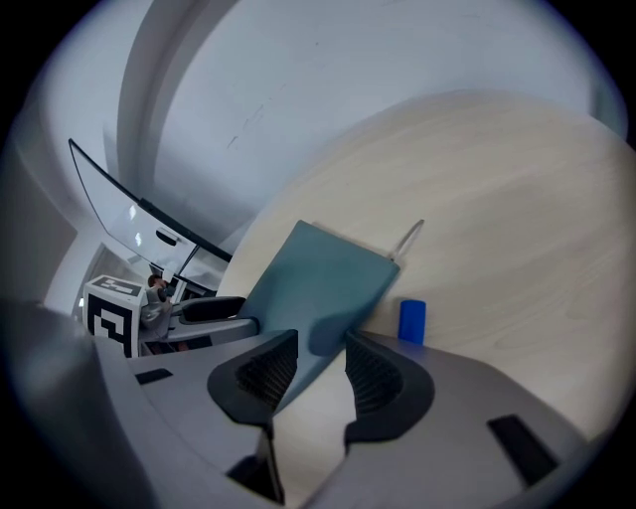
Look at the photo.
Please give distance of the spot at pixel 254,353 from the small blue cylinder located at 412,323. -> 0.100 m
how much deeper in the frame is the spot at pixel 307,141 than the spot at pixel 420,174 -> 0.317 m
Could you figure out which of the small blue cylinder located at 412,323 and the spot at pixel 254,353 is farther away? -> the small blue cylinder located at 412,323
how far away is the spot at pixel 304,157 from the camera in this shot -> 0.520 m
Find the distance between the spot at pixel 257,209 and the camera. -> 0.793 m
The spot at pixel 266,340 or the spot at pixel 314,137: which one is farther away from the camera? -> the spot at pixel 314,137
